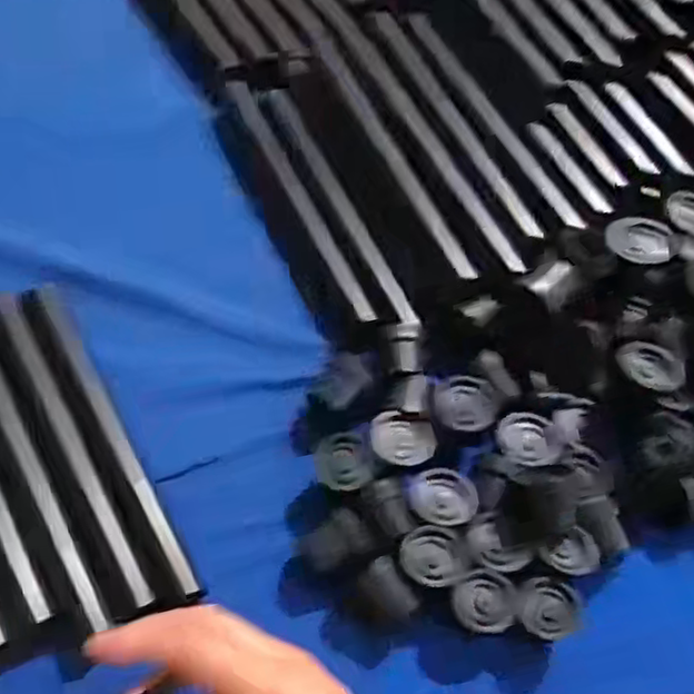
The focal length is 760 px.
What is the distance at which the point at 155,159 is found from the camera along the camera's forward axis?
567 mm

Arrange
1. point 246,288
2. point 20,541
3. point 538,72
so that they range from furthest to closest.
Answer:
point 538,72
point 246,288
point 20,541

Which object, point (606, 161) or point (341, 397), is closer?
point (341, 397)

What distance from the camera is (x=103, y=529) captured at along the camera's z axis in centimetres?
39.9

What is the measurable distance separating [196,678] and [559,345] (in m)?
0.29

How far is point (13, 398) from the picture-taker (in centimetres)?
43.1

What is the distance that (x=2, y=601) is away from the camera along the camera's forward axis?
0.37 metres

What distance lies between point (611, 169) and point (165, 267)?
0.31 m

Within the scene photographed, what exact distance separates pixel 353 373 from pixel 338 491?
0.08 m

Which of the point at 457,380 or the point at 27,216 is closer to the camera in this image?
the point at 457,380

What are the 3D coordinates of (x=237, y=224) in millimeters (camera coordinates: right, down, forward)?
(-76, -80, 545)

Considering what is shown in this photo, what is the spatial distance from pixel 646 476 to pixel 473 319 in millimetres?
139

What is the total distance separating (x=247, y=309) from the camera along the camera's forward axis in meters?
0.51

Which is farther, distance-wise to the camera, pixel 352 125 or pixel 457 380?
pixel 352 125

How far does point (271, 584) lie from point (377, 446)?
0.10m

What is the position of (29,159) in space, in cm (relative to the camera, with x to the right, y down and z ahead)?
(-22.3, -12.6, 55.3)

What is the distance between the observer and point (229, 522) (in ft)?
1.40

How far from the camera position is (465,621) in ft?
1.30

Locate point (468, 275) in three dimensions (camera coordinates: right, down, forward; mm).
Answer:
(76, -41, 504)

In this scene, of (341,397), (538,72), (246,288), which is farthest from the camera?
(538,72)

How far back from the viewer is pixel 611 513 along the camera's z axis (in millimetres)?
433

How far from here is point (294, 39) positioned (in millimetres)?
605

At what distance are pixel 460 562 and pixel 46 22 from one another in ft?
1.63
